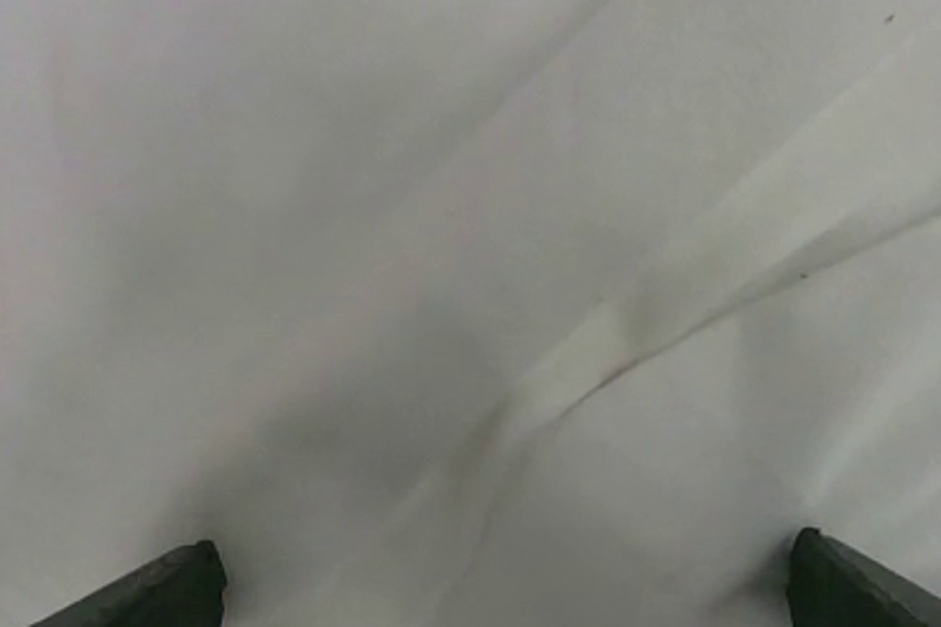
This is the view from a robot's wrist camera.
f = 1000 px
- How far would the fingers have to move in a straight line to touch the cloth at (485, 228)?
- Approx. 49 mm.
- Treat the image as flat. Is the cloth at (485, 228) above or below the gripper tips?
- Above.
